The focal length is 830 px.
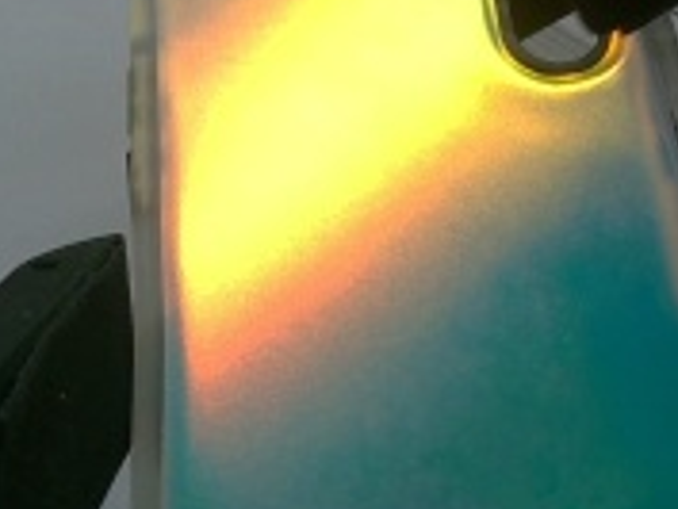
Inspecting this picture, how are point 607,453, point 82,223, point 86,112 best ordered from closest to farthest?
1. point 607,453
2. point 82,223
3. point 86,112

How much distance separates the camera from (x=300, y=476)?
82 millimetres

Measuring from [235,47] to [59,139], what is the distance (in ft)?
0.610

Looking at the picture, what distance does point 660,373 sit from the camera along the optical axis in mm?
84

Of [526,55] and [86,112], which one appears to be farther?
[86,112]

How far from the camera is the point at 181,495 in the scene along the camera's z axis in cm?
8.1

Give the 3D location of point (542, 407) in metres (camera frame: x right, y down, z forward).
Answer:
(0.021, 0.016, 0.083)

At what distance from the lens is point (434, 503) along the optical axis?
0.081 m

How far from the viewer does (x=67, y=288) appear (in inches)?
3.18

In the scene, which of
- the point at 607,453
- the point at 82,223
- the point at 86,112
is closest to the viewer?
the point at 607,453

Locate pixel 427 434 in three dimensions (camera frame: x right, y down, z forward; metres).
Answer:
(0.009, 0.018, 0.083)

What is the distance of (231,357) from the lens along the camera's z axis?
86mm

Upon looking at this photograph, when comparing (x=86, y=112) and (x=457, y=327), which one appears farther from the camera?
(x=86, y=112)

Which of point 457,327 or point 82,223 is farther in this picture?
point 82,223

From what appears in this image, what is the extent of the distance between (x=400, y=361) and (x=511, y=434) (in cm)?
1.3

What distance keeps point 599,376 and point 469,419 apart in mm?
14

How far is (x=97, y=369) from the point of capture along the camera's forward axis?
0.082m

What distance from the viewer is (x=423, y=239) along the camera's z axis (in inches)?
3.53

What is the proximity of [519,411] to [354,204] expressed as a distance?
0.093 feet

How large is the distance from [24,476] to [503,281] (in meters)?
0.050

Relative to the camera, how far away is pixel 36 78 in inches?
11.44

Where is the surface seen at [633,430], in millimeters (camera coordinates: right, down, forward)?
(30, 18, 82)
